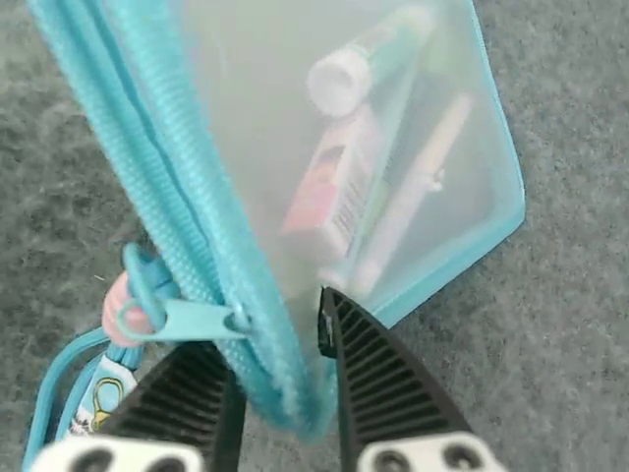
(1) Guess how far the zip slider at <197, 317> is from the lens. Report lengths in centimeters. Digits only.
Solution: 8.8
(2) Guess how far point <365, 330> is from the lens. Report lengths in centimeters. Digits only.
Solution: 11.0
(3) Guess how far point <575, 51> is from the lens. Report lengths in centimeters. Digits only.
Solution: 27.6
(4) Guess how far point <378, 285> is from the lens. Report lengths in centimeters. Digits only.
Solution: 17.7
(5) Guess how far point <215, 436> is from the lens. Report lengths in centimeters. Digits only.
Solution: 8.0
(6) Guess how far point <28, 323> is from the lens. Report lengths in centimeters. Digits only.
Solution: 17.1
